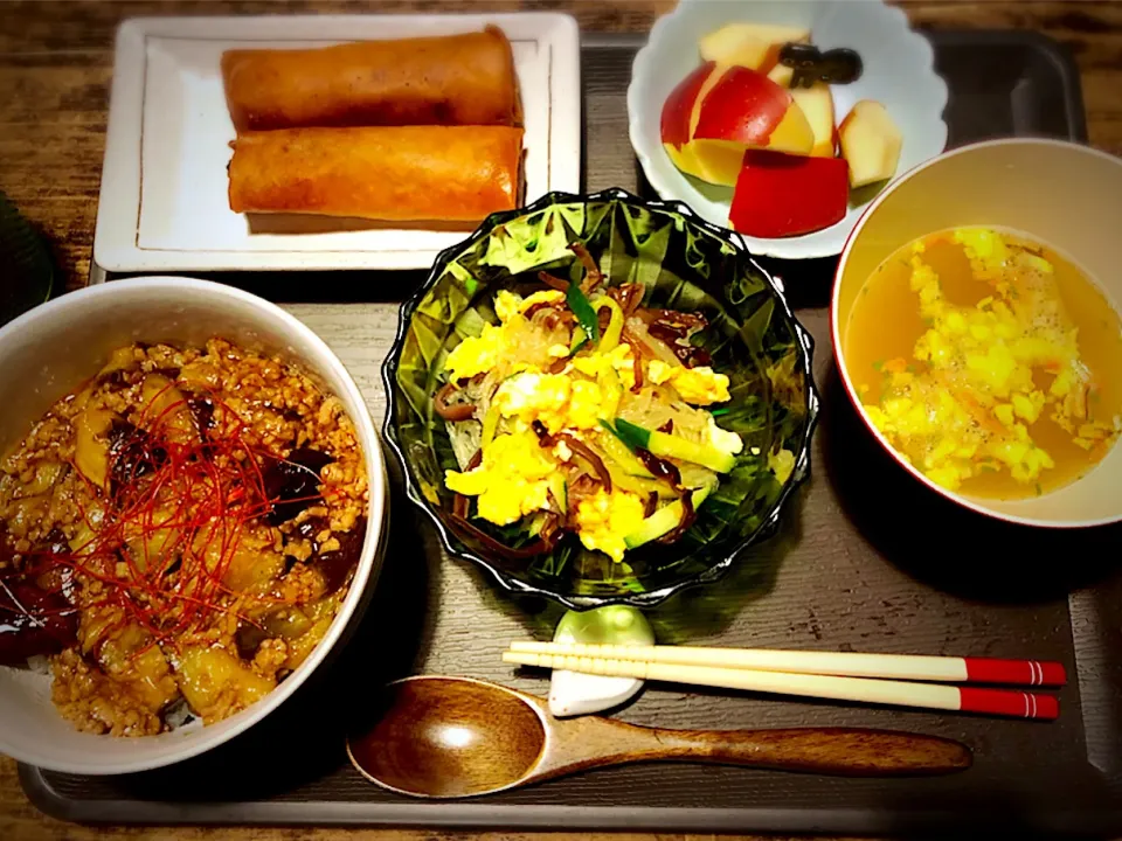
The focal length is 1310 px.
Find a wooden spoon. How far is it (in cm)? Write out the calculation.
Location: (548, 746)
Edges: (352, 737), (969, 756)
Size in pixels = √((969 − 352)² + (756 − 737)²) = 617 px
Actual size ≈ 21.8 cm
Distance from the camera = focal length × actual size / size in pixels = 1310 × 21.8 / 617 = 46.3 cm
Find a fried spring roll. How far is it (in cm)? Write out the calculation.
Location: (374, 83)
Edges: (227, 90), (514, 78)
Size in pixels = √((514 − 227)² + (90 − 78)²) = 287 px
Actual size ≈ 11.6 cm
Distance from the camera = focal length × actual size / size in pixels = 1310 × 11.6 / 287 = 52.9 cm
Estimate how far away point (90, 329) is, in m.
0.425
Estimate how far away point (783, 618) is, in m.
0.484
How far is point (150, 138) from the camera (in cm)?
52.9
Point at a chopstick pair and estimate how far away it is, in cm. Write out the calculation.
Location: (816, 674)
Edges: (503, 655), (1059, 683)
Size in pixels = √((1059 − 503)² + (683 − 655)²) = 557 px
Actual size ≈ 19.7 cm
Distance from the camera = focal length × actual size / size in pixels = 1310 × 19.7 / 557 = 46.3 cm
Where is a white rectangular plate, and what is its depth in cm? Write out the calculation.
Location: (199, 139)
Edges: (104, 171), (577, 94)
Size in pixels = √((577 − 104)² + (171 − 94)²) = 479 px
Actual size ≈ 19.3 cm
Distance from the camera = focal length × actual size / size in pixels = 1310 × 19.3 / 479 = 52.8 cm
